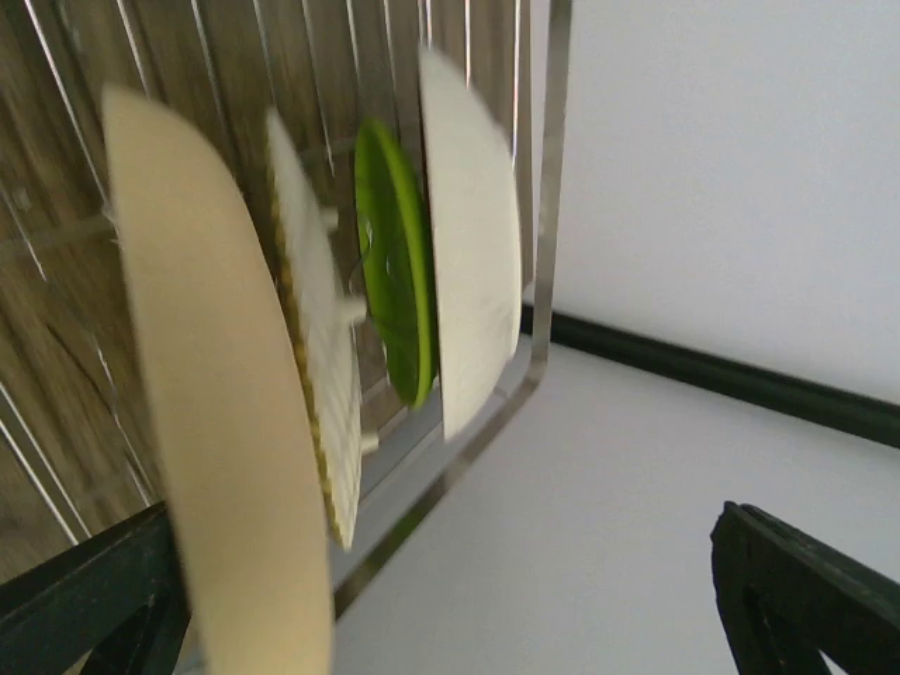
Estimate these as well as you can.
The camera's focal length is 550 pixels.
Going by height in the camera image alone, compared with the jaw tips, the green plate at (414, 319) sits higher.
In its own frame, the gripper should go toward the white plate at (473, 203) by 0.007 metres to the right and 0.027 metres up.
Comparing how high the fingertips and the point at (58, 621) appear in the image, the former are higher.
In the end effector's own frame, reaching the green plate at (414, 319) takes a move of 0.018 metres to the left, 0.022 metres down and 0.146 metres forward.
